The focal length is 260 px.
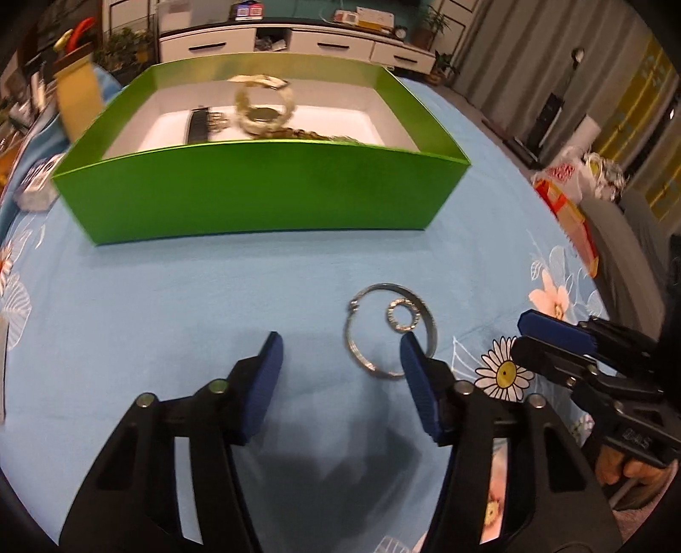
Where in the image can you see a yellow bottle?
[79,96]

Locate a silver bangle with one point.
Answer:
[361, 340]

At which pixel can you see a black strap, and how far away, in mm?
[196, 128], 176 mm

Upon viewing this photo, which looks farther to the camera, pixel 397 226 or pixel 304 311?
pixel 397 226

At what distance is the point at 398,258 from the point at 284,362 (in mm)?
107

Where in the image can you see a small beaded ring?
(402, 315)

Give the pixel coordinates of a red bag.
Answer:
[566, 200]

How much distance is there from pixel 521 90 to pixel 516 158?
0.723m

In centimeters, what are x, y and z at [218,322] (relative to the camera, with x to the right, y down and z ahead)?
(-6.9, 3.0, 13.6)

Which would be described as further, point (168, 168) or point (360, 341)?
point (360, 341)

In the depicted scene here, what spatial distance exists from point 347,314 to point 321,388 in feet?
0.154

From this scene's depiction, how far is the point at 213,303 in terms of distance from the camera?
0.461 ft

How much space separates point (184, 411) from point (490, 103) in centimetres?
271.2

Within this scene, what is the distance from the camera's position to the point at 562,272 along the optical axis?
239 millimetres

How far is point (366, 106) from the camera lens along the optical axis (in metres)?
0.287

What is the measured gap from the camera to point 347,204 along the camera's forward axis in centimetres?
16.3

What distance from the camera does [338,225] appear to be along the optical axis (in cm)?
18.1

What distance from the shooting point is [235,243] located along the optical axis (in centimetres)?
16.3

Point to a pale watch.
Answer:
(264, 106)

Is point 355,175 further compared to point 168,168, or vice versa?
point 355,175

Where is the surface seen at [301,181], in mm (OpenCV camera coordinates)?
(-21, -49, 138)

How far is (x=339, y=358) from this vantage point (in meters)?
0.141

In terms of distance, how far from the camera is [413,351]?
102mm
